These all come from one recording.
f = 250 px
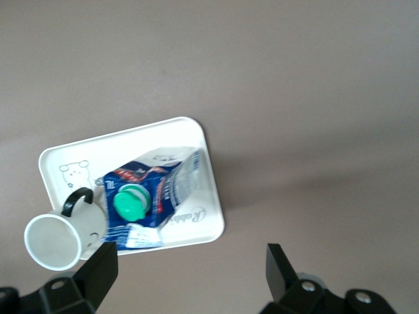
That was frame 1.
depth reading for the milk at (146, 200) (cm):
23.8
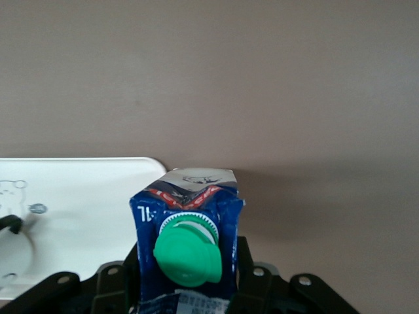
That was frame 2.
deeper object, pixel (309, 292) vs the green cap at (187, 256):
green cap at (187, 256)
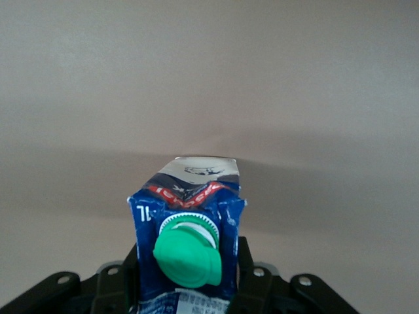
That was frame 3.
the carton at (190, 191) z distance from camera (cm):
15.7
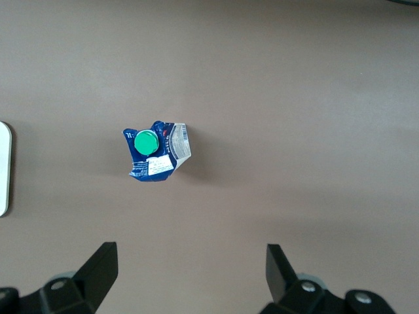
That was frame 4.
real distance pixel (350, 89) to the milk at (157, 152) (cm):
41.7
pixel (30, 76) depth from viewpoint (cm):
53.2
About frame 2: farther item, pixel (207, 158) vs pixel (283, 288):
pixel (207, 158)
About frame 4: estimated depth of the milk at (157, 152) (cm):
34.7
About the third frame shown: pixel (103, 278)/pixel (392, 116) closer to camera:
pixel (103, 278)
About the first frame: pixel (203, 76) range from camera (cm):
40.1
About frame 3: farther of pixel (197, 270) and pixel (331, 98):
pixel (331, 98)
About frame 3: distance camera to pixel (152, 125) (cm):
31.1
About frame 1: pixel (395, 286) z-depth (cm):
42.5
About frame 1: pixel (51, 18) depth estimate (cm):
41.5
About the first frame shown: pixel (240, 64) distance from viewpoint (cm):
39.1
